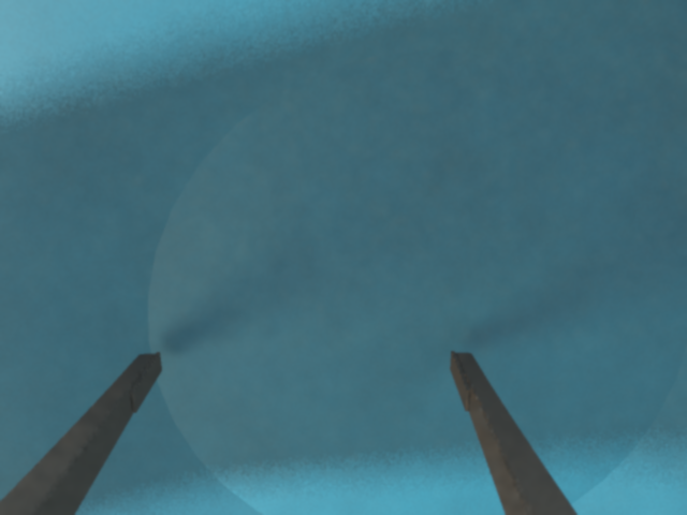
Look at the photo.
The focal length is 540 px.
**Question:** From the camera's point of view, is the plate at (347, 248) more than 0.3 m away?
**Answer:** No.

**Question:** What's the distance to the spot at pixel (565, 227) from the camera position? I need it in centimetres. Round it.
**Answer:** The depth is 14 cm.

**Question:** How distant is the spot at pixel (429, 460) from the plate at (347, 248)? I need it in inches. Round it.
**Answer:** roughly 3 in

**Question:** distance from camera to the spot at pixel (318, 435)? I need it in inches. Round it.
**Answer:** Roughly 6 in.

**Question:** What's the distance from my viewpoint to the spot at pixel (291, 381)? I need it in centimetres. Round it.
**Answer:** Roughly 15 cm.

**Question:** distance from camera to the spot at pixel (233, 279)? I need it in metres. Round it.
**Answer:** The camera is 0.14 m from the spot at pixel (233, 279).

